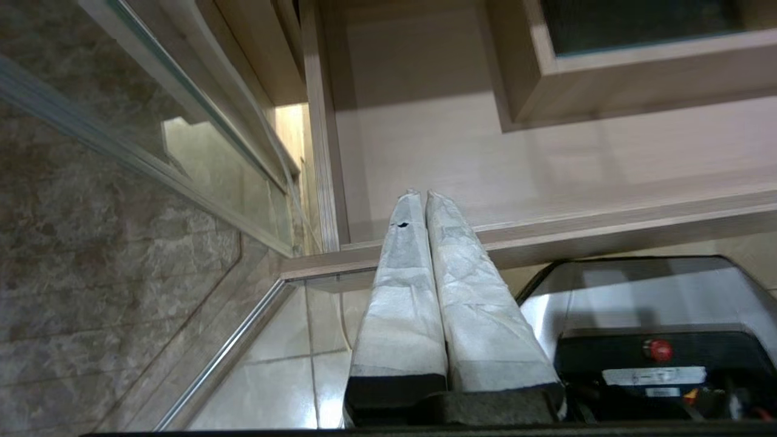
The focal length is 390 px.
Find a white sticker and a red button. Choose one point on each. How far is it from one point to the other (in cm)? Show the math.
White sticker: at (657, 375), depth ≈ 47.4 cm
Red button: at (657, 348), depth ≈ 47.3 cm
Gap across the image ≈ 3.4 cm
Depth gap = 47.4 - 47.3 = 0.1 cm
Total distance = √(gap across the image² + depth gap²) = √(3.4² + 0.1²) = 3.4 cm
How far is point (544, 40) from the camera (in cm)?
42.5
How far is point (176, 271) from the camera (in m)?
0.71
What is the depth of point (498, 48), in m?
0.54
